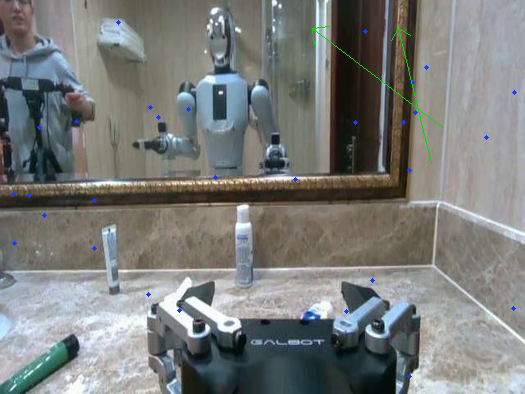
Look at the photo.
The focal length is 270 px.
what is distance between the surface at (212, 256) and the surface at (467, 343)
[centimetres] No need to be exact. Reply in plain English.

The distance is about 53 centimetres.

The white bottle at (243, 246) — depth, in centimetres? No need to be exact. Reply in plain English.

Approximately 60 centimetres.

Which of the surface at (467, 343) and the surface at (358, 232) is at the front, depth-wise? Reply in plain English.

The surface at (467, 343) is nearer the lens.

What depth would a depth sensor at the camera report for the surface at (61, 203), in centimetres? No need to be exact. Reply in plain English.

It's 68 centimetres away.

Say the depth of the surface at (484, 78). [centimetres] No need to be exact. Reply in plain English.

About 53 centimetres from the camera.

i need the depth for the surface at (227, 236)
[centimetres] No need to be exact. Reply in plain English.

Approximately 68 centimetres.

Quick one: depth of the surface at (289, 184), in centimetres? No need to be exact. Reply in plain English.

The camera is 65 centimetres from the surface at (289, 184).

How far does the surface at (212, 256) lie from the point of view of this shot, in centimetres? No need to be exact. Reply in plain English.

I'd say 69 centimetres.

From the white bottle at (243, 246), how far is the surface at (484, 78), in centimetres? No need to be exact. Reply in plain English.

Around 55 centimetres, point to point.

